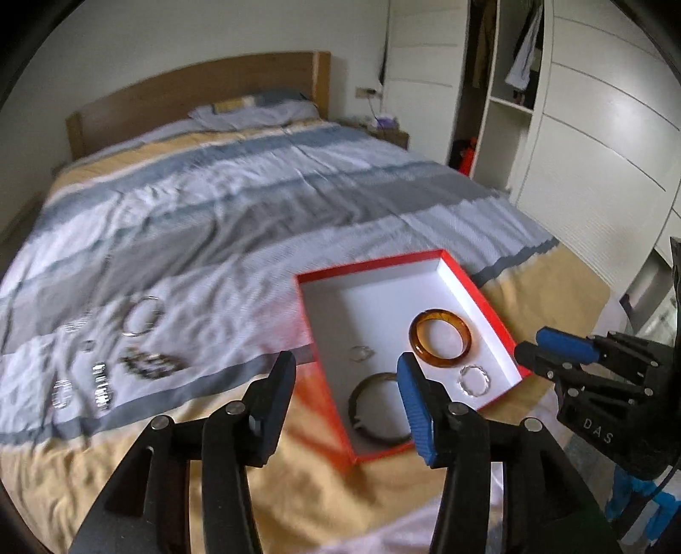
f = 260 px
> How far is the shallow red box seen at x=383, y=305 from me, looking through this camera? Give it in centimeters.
Approximately 31.7 centimeters.
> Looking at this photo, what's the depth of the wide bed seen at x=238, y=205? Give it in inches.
Around 19.2 inches.
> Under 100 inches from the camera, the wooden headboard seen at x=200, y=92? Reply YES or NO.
YES
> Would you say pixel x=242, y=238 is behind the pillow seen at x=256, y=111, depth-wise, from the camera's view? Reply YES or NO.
NO
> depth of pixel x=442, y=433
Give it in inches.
Its depth is about 2.5 inches.
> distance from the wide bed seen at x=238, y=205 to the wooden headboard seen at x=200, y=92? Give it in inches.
~53.2 inches
